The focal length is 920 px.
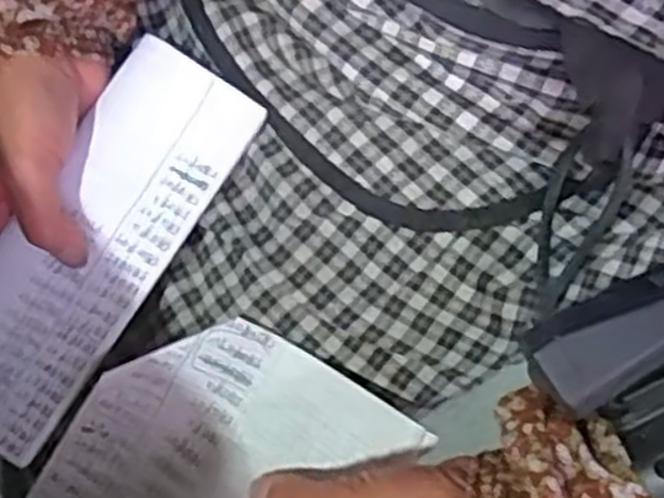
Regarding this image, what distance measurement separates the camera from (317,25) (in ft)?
1.356

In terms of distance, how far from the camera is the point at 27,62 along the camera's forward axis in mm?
418

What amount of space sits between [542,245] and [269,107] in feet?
0.472

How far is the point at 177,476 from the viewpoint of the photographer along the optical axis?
43.8cm

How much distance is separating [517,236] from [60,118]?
217 mm

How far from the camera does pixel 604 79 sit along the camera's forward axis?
0.335 metres

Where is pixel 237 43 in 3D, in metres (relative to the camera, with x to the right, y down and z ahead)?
(-0.046, -0.100, 0.446)

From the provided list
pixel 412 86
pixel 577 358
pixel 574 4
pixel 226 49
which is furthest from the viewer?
pixel 226 49

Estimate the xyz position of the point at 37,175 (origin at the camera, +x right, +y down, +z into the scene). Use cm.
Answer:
(-13.6, -3.4, 41.8)

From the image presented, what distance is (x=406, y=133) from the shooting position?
1.404ft

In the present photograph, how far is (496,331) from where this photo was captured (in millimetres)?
433

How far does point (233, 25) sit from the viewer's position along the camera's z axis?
44.7cm

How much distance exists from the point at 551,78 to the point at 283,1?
12.6cm

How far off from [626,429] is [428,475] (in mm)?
76

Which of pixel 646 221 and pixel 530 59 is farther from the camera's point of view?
pixel 646 221

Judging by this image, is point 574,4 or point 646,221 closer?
point 574,4

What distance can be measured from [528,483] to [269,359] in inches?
5.75

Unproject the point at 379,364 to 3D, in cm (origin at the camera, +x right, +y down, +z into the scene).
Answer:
(2.3, 5.5, 44.5)

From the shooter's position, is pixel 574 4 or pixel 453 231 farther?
pixel 453 231

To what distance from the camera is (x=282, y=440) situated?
43.2 centimetres

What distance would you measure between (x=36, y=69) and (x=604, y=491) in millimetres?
301

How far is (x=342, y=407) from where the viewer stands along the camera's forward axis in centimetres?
43.0

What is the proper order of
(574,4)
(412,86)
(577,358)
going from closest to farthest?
(574,4) → (577,358) → (412,86)
